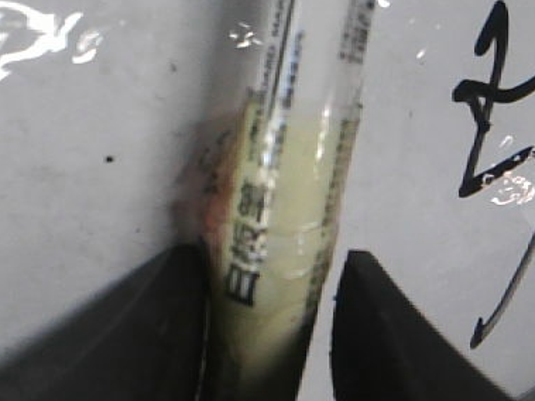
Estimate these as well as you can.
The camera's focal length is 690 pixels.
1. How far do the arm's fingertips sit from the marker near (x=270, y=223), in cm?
3 centimeters.
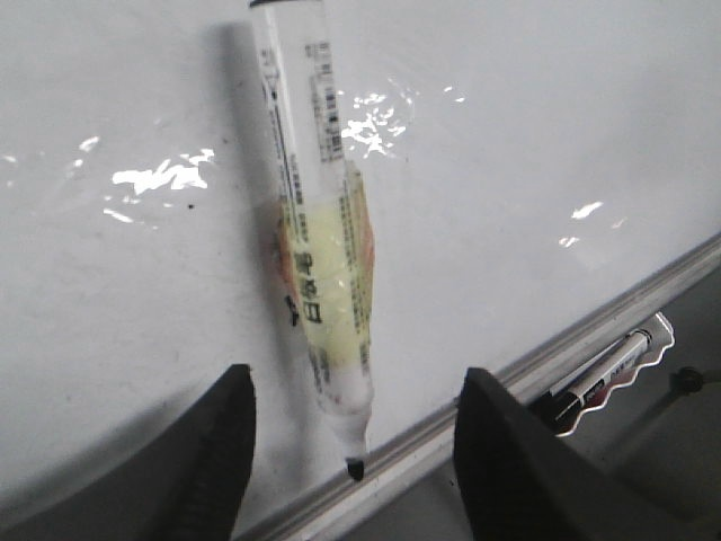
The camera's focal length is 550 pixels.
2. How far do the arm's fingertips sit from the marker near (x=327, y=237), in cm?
4 centimeters.
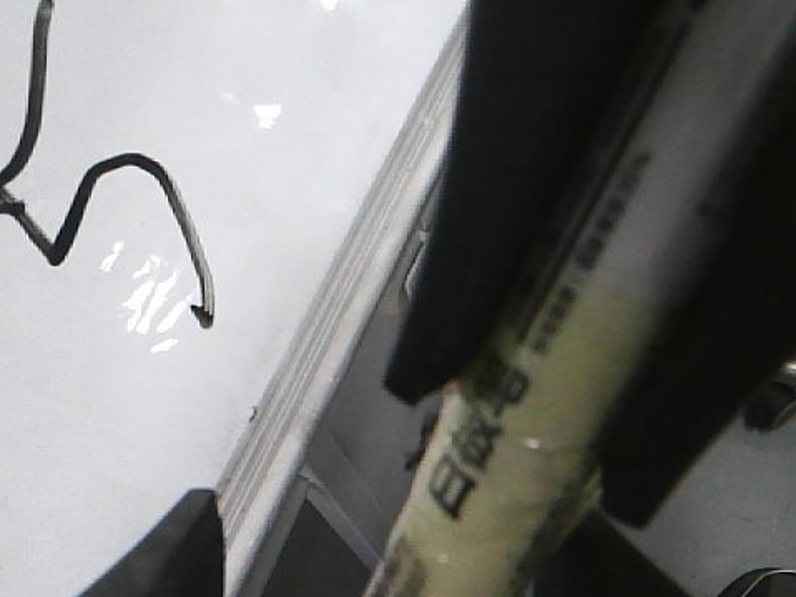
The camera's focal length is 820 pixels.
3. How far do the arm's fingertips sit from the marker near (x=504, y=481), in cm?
4 centimeters.
